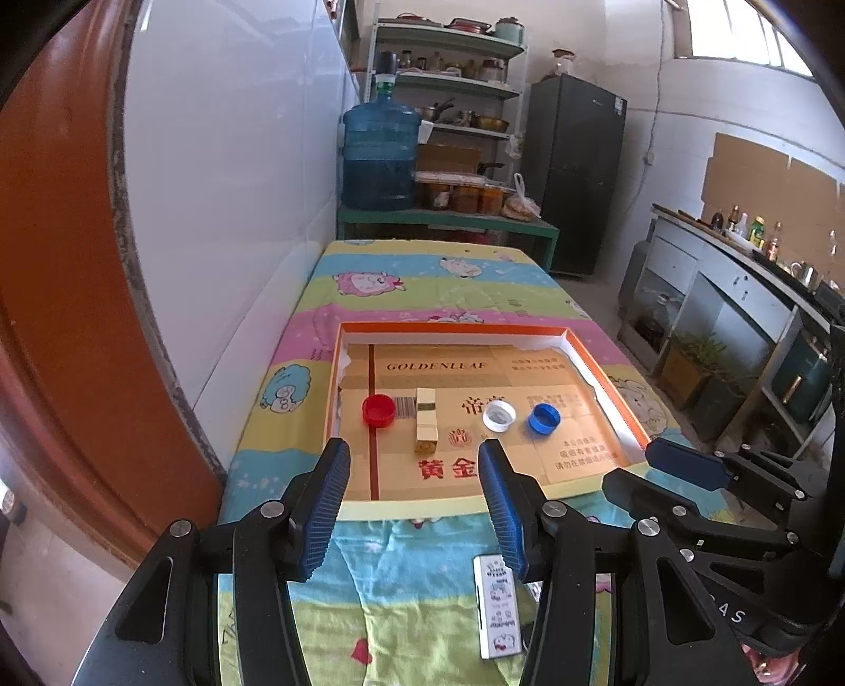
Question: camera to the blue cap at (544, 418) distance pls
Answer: Depth: 30.8 cm.

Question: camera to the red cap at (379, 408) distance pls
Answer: Depth: 30.0 cm.

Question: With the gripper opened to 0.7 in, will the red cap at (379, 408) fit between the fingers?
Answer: No

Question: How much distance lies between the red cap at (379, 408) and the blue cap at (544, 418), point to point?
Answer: About 16.4 cm apart.

